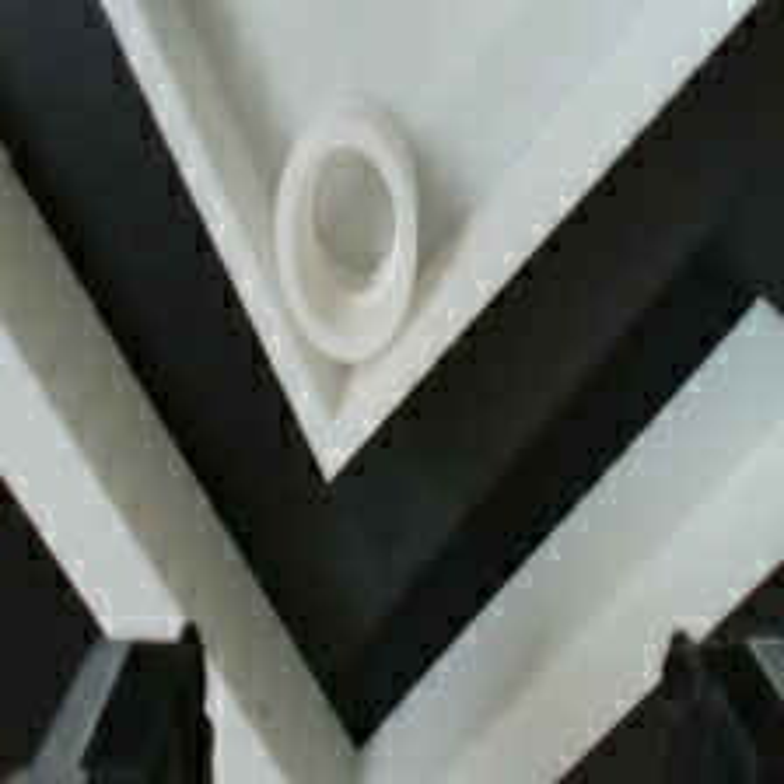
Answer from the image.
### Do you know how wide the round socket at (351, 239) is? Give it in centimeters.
3.6 cm

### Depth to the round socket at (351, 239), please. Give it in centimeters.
15.5 cm

